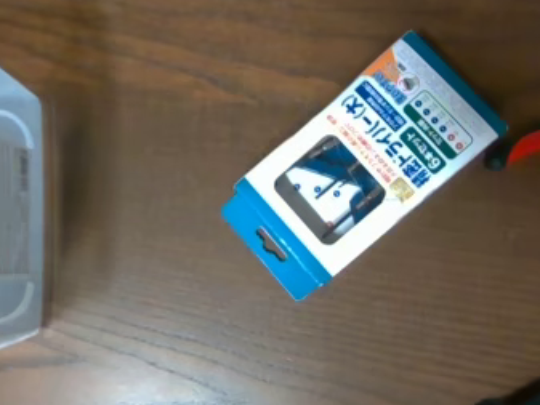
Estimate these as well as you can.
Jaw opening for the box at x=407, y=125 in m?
0.073
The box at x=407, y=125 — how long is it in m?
0.148
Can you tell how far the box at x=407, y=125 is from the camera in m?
0.281
